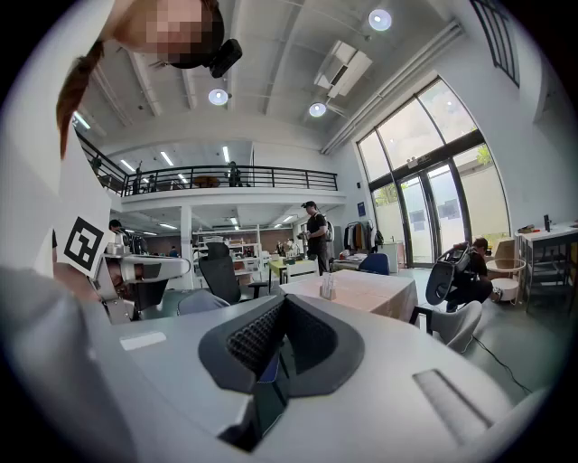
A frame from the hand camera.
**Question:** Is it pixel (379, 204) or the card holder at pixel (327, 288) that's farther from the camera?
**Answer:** pixel (379, 204)

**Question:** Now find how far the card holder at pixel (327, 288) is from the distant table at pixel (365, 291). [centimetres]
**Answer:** approx. 23.5 centimetres

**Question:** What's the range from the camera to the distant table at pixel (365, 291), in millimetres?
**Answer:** approx. 691 millimetres

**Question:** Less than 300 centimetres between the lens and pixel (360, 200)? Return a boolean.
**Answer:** false

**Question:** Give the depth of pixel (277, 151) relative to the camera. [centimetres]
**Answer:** approx. 469.9 centimetres

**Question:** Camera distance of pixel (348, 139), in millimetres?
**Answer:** approx. 4340 millimetres

